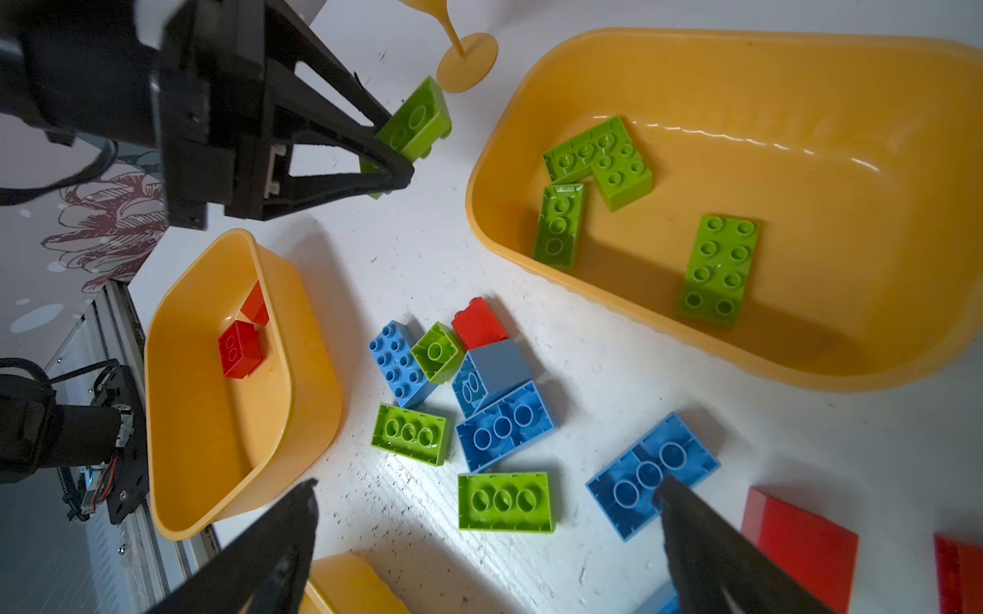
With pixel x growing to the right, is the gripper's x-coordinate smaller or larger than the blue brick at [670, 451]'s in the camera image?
smaller
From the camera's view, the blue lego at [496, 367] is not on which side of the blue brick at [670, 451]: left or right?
right
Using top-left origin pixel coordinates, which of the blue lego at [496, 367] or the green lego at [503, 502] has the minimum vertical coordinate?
the blue lego
